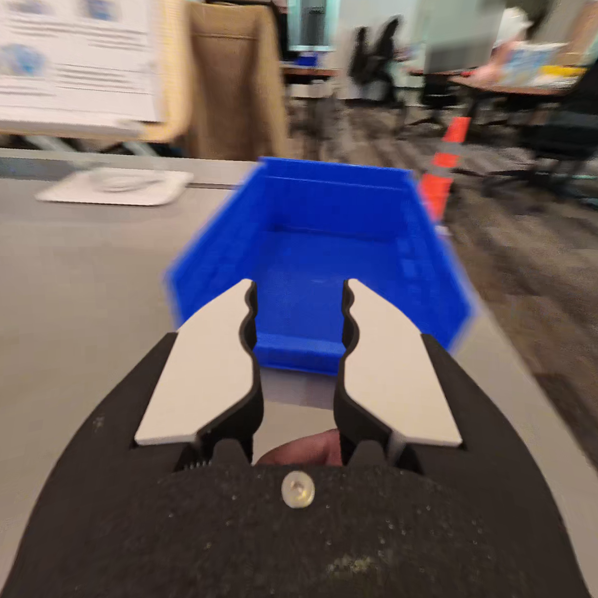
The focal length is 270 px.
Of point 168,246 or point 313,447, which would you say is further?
point 168,246

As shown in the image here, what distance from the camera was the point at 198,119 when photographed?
60.95 inches

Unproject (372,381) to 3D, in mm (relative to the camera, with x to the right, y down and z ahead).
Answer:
(21, 23, 75)

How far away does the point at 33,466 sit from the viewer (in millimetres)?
192

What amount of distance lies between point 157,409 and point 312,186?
39.4cm

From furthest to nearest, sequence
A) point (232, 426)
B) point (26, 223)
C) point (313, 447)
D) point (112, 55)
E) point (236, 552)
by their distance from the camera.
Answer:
point (26, 223) > point (112, 55) > point (313, 447) > point (232, 426) > point (236, 552)

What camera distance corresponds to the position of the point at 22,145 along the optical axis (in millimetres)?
2100

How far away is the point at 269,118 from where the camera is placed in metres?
1.56

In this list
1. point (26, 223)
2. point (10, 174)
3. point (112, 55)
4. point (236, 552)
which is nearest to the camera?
point (236, 552)

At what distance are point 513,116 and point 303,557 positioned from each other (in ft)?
19.17

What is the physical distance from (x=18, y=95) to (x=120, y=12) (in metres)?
0.18

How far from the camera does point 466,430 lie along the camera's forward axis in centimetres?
6.3

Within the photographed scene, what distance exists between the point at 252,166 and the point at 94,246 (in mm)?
403

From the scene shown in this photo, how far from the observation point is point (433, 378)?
0.07 metres

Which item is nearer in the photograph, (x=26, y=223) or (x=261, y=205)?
(x=261, y=205)

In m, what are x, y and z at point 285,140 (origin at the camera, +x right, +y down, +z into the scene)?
(-0.080, -0.986, 1.700)

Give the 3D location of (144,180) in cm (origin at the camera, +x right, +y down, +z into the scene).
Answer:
(-30.7, -23.6, 54.8)

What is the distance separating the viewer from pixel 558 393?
3.451ft

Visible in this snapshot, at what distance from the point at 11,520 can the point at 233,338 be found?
218 mm

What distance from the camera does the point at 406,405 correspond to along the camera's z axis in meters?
0.07

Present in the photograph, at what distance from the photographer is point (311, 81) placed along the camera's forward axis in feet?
6.59

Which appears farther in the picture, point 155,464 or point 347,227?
point 347,227

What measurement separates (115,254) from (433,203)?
171.5 centimetres
